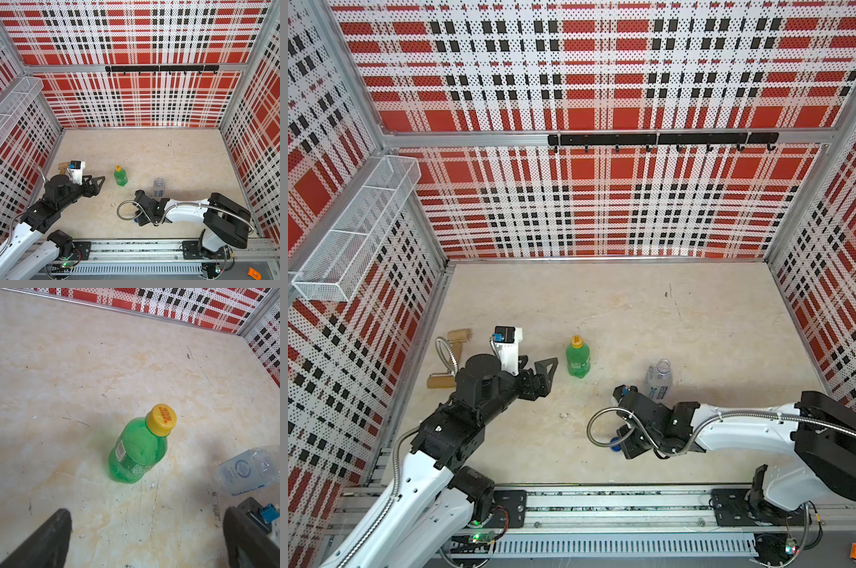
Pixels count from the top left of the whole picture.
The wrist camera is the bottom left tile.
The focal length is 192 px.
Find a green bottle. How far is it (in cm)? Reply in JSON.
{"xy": [138, 452], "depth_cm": 22.4}
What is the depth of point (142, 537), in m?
0.276
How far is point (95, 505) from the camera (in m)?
0.276
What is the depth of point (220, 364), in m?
0.632
